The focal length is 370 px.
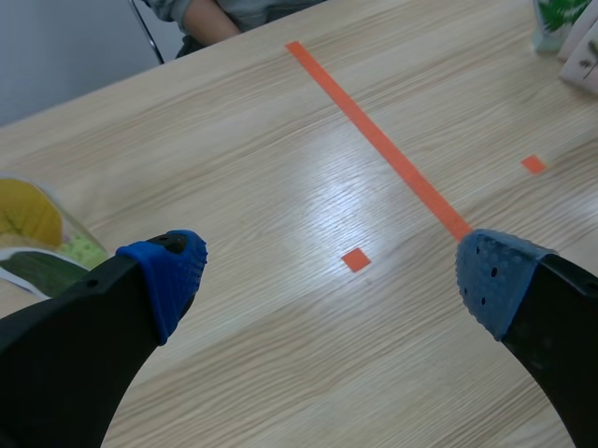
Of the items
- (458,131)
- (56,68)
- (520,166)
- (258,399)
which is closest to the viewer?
(258,399)

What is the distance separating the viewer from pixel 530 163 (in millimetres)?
371

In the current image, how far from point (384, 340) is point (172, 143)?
32.3cm

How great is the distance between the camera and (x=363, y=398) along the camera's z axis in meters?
0.284

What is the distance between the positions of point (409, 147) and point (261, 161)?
16.3cm

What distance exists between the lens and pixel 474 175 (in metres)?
0.372

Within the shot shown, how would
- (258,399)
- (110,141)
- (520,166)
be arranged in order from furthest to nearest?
(110,141), (520,166), (258,399)

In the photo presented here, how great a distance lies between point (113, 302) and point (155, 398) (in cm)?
26.2

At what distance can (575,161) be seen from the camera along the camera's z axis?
36.7 cm

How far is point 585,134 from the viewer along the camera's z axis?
1.252 feet

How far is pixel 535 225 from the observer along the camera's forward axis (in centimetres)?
33.9

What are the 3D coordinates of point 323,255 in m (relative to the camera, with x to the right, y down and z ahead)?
(0.020, 0.022, 0.346)

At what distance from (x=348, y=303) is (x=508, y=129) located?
264mm

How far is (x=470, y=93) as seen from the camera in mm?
425

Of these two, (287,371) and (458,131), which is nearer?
(287,371)

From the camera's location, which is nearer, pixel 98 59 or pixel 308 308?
pixel 308 308

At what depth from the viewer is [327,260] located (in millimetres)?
343

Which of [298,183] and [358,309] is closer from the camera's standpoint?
[358,309]

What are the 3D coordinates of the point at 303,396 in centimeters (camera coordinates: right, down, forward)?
(0.1, 13.1, 28.9)

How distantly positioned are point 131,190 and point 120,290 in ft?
1.183

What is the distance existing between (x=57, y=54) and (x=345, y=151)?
77.7 cm

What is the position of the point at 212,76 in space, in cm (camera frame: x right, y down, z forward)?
(-11.9, -20.7, 48.5)

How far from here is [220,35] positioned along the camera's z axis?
0.647 m
